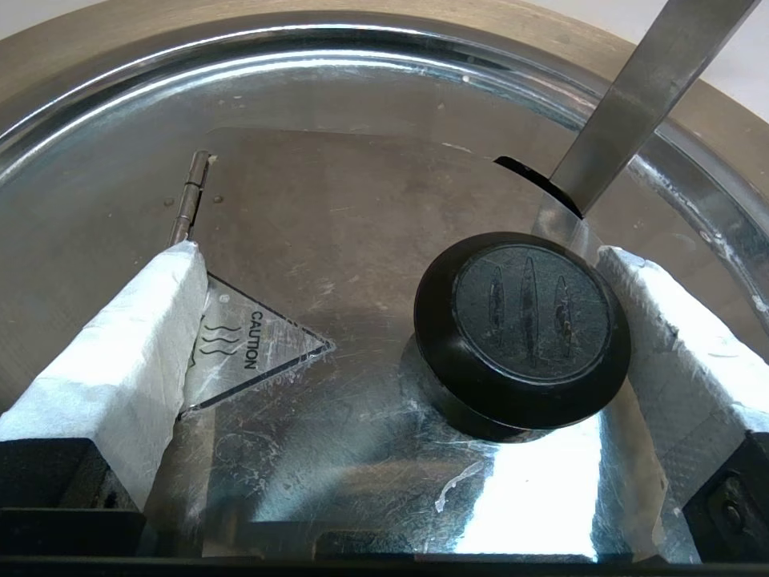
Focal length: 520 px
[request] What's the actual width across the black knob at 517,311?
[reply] ~4.4cm
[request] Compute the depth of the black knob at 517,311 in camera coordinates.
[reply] ~10.9cm
